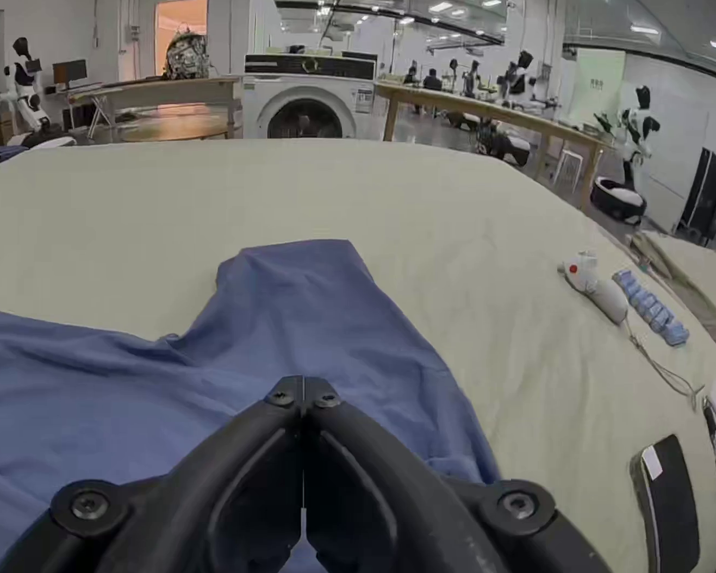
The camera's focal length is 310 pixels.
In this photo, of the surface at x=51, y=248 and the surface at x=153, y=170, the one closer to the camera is the surface at x=51, y=248.
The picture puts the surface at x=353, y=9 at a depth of 219 inches.
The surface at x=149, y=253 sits 12 inches from the camera.
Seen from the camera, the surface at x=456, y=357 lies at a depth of 10 inches.
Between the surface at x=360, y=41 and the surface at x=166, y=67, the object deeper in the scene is the surface at x=360, y=41.
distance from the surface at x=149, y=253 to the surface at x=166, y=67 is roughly 61 inches
